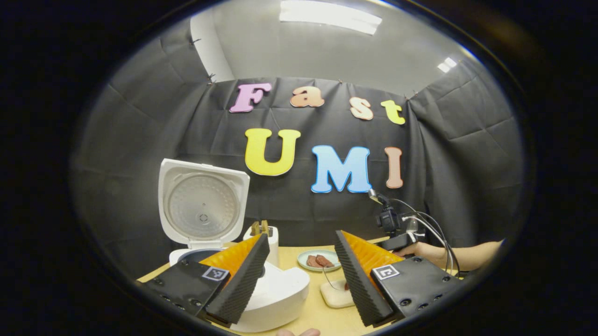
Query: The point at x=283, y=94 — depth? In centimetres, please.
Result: I'd say 97.4 cm.
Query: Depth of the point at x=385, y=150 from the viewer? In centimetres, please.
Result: Somewhere near 89.4 cm.
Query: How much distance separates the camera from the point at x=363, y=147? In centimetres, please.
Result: Around 89.1 cm.
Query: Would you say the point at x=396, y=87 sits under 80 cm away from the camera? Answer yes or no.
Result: no
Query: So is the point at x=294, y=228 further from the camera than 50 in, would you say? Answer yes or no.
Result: no
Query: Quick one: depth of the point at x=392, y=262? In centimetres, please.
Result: Depth: 6.9 cm.
